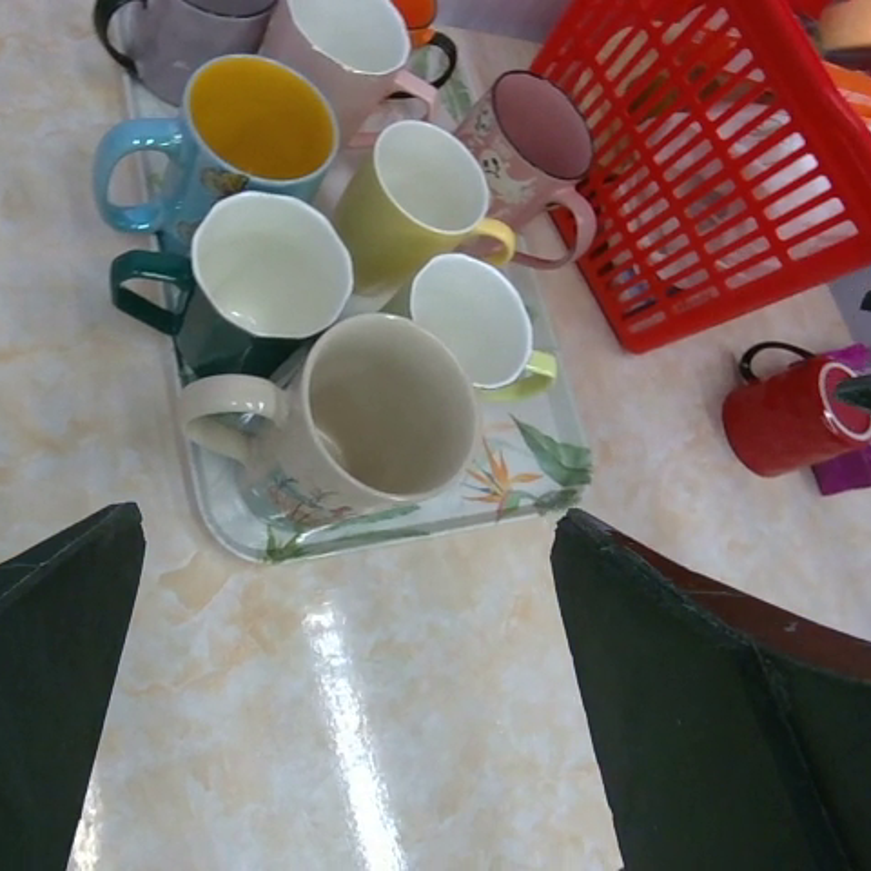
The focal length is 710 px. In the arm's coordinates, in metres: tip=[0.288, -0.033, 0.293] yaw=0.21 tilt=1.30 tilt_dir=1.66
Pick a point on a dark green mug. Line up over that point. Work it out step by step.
Dark green mug: pixel (265, 280)
Spot straight below the gripper: (149, 655)
Gap right in the image ≈ 0.024 m
Gap up in the image ≈ 0.179 m
Image right, in the arm's axes = (cos(yaw), sin(yaw)) = (cos(0.21), sin(0.21)) = (0.978, 0.208)
Image up, in the arm's axes = (-sin(yaw), cos(yaw)) = (-0.208, 0.978)
Move = gap right · image right + gap up · image up = 0.024 · (0.978, 0.208) + 0.179 · (-0.208, 0.978) = (-0.014, 0.180) m
New position = tip + move = (0.288, -0.033) + (-0.014, 0.180) = (0.274, 0.147) m
Length of the move = √((-0.014)² + 0.180²) = 0.181 m
Lined up before the move (within 0.02 m)? 0.181 ≥ 0.02, so no
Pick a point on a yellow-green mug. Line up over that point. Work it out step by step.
Yellow-green mug: pixel (414, 200)
Spot straight below the gripper: (149, 655)
Gap right in the image ≈ 0.120 m
Gap up in the image ≈ 0.272 m
Image right, in the arm's axes = (cos(yaw), sin(yaw)) = (cos(0.21), sin(0.21)) = (0.978, 0.208)
Image up, in the arm's axes = (-sin(yaw), cos(yaw)) = (-0.208, 0.978)
Move = gap right · image right + gap up · image up = 0.120 · (0.978, 0.208) + 0.272 · (-0.208, 0.978) = (0.061, 0.291) m
New position = tip + move = (0.288, -0.033) + (0.061, 0.291) = (0.349, 0.258) m
Length of the move = √(0.061² + 0.291²) = 0.297 m
Lined up before the move (within 0.02 m)? 0.297 ≥ 0.02, so no
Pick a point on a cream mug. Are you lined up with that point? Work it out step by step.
Cream mug: pixel (374, 427)
Spot straight below the gripper: (149, 655)
Gap right in the image ≈ 0.103 m
Gap up in the image ≈ 0.124 m
Image right, in the arm's axes = (cos(yaw), sin(yaw)) = (cos(0.21), sin(0.21)) = (0.978, 0.208)
Image up, in the arm's axes = (-sin(yaw), cos(yaw)) = (-0.208, 0.978)
Move = gap right · image right + gap up · image up = 0.103 · (0.978, 0.208) + 0.124 · (-0.208, 0.978) = (0.075, 0.143) m
New position = tip + move = (0.288, -0.033) + (0.075, 0.143) = (0.363, 0.110) m
Length of the move = √(0.075² + 0.143²) = 0.161 m
Lined up (within 0.02 m)? 0.161 ≥ 0.02, so no
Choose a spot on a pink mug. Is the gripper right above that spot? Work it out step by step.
Pink mug: pixel (528, 137)
Spot straight below the gripper: (149, 655)
Gap right in the image ≈ 0.188 m
Gap up in the image ≈ 0.321 m
Image right, in the arm's axes = (cos(yaw), sin(yaw)) = (cos(0.21), sin(0.21)) = (0.978, 0.208)
Image up, in the arm's axes = (-sin(yaw), cos(yaw)) = (-0.208, 0.978)
Move = gap right · image right + gap up · image up = 0.188 · (0.978, 0.208) + 0.321 · (-0.208, 0.978) = (0.117, 0.353) m
New position = tip + move = (0.288, -0.033) + (0.117, 0.353) = (0.405, 0.320) m
Length of the move = √(0.117² + 0.353²) = 0.372 m
Lined up (within 0.02 m)? 0.372 ≥ 0.02, so no
